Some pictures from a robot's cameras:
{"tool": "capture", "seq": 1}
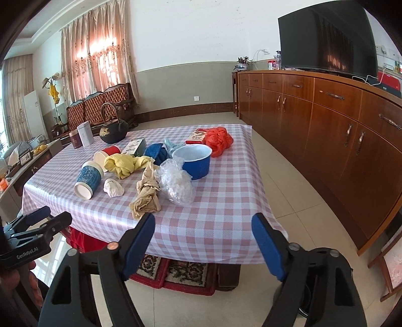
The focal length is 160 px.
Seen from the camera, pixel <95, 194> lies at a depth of 12.7 inches.
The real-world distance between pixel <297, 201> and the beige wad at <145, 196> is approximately 35.8 inches.
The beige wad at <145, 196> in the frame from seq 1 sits 9.9 inches from the camera.
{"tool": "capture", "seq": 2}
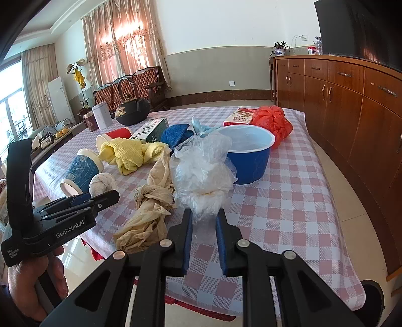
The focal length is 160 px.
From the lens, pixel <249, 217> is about 6.0 inches away.
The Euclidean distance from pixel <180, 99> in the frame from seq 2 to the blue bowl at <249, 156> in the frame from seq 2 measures 107.6 inches.
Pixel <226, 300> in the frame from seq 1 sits 17.3 inches from the camera.
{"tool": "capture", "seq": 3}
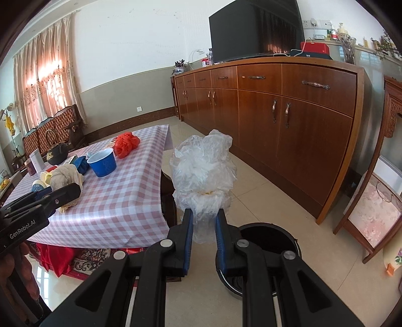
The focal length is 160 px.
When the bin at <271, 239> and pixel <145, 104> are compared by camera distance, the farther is pixel <145, 104>.
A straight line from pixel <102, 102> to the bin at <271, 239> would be 118.2 inches long.
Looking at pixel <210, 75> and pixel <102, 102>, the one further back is pixel <102, 102>.
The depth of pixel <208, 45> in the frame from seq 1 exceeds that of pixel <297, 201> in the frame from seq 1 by 45.8 inches.
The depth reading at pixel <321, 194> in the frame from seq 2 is 5.9 inches.
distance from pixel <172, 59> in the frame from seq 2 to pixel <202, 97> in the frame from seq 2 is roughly 34.6 inches
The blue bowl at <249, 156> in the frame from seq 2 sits 6.3 inches from the camera.
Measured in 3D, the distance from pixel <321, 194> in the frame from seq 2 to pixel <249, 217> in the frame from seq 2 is 4.0 inches.
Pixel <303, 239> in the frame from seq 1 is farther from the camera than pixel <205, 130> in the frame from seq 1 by 4.0 inches.
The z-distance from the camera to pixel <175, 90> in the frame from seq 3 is 88.4 inches.
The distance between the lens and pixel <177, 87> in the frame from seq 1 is 94.0 inches.
